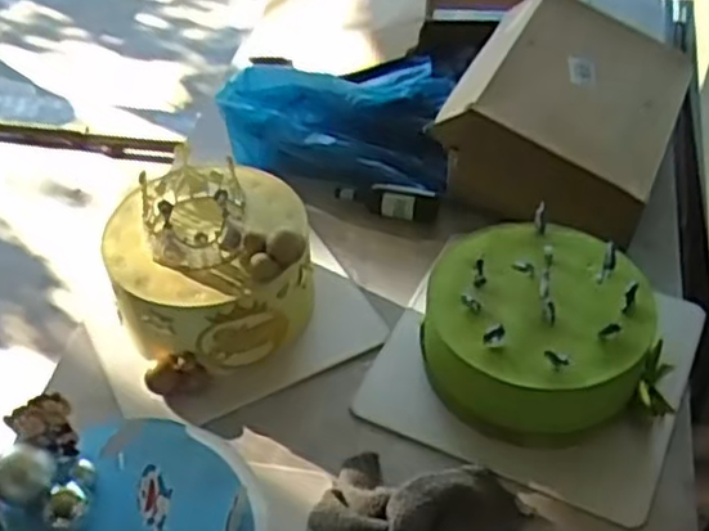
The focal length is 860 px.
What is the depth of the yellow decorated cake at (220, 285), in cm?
84.8
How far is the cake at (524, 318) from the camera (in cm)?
79.0
